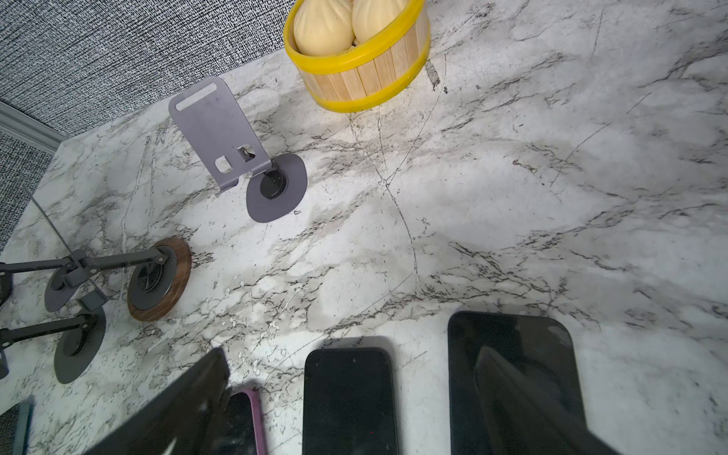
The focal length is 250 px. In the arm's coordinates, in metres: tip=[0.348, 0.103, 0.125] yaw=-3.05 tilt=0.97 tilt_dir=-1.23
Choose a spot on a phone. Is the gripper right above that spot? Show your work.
Phone: pixel (350, 419)
Where the gripper would land: (407, 362)
Gap right in the image ≈ -0.042 m
Gap up in the image ≈ -0.034 m
Image right, in the arm's axes = (cos(yaw), sin(yaw)) = (cos(-3.05), sin(-3.05)) = (-0.996, -0.091)
Image up, in the arm's axes = (-sin(yaw), cos(yaw)) = (0.091, -0.996)
Move = gap right × image right + gap up × image up = -0.042 × (-0.996, -0.091) + (-0.034) × (0.091, -0.996) = (0.039, 0.038) m
New position = tip + move = (0.348, 0.103) + (0.039, 0.038) = (0.387, 0.141) m
Length of the move = √(0.039² + 0.038²) = 0.054 m
Lined up (within 0.02 m)? 0.054 ≥ 0.02, so no
